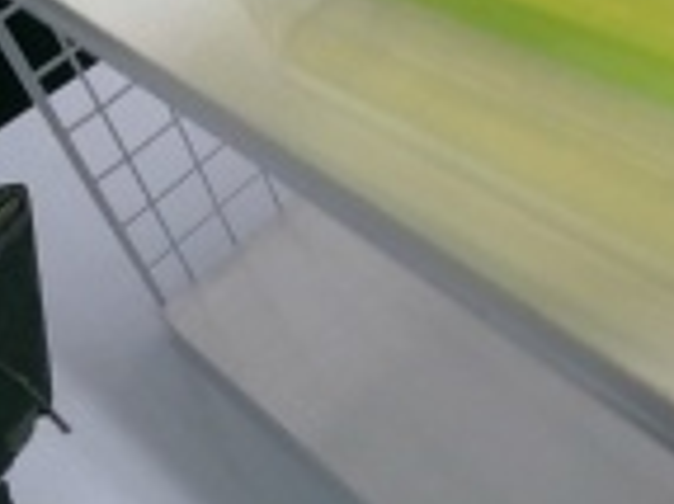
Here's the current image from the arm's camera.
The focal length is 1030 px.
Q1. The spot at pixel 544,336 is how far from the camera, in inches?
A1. 6.3 inches

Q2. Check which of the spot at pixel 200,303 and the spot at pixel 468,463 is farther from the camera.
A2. the spot at pixel 200,303

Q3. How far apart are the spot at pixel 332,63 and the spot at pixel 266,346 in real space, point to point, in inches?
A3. 8.5 inches

